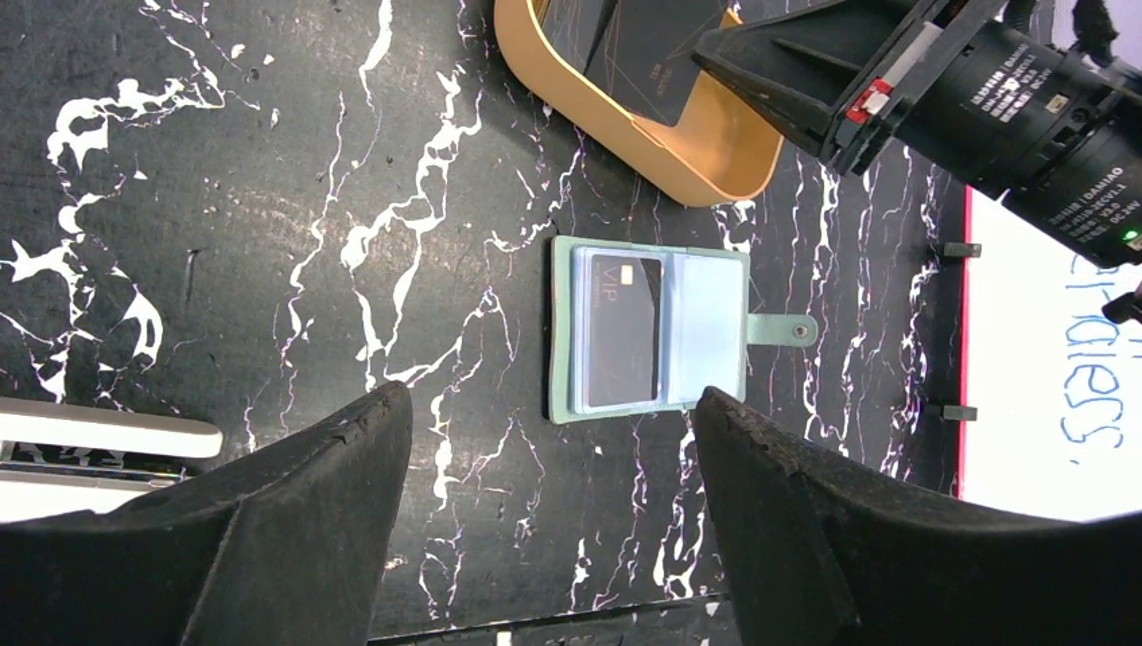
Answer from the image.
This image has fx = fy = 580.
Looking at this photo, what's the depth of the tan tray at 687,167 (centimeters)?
Maybe 32.0cm.
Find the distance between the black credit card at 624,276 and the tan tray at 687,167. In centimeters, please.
About 6.9cm, straight-line.
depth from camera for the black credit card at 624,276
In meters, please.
0.337m.
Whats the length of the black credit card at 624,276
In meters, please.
That's around 0.084m.
